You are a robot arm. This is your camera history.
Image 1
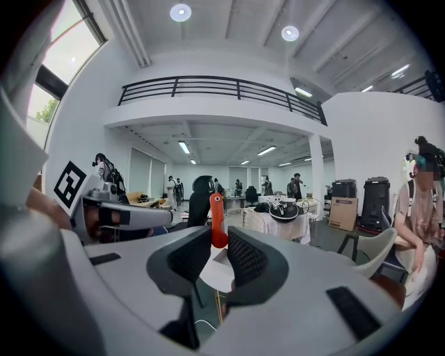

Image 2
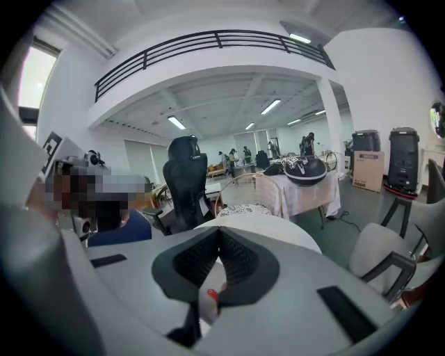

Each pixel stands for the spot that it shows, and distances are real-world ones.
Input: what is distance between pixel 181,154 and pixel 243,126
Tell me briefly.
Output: Close to 4.85 m.
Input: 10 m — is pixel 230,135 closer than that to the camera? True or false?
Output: true
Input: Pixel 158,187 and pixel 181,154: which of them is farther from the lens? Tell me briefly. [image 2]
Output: Pixel 158,187 is more distant.
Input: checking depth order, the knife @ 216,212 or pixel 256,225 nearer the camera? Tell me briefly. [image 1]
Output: Should be the knife @ 216,212.
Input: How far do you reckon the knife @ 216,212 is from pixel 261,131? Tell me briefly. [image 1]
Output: About 3.00 m, straight-line.
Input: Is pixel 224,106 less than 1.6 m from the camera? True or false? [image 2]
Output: false
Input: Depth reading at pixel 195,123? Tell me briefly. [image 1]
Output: Maybe 2.53 m.
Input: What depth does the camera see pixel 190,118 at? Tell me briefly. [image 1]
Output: 1.91 m, roughly.
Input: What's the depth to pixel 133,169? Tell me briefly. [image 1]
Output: The depth is 3.04 m.
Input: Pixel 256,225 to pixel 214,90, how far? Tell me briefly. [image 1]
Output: About 2.85 m apart.
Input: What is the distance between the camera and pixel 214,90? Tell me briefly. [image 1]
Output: 2.07 m.
